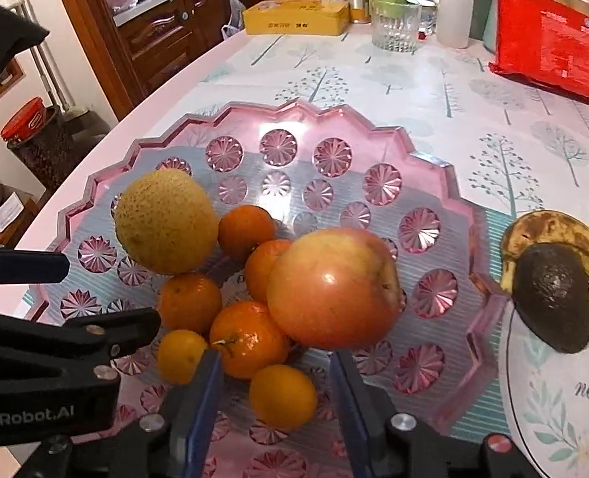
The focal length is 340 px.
Looking at this photo, what's the depth of the red-yellow apple @ (x=332, y=288)?
142 mm

Please compute the straight-line distance between the speckled yellow pear @ (x=165, y=220) and the small orange @ (x=283, y=396).
109 mm

How far back from the lens is the yellow box @ (x=295, y=18)?
505 mm

Let me check the distance from the yellow box @ (x=295, y=18) to the red-yellow apple @ (x=332, y=288).
556 mm

which is deeper the brown banana @ (x=547, y=230) or the avocado @ (x=555, y=303)
The brown banana

Camera-to-pink scalloped tray @ (x=449, y=181) range?
182 mm

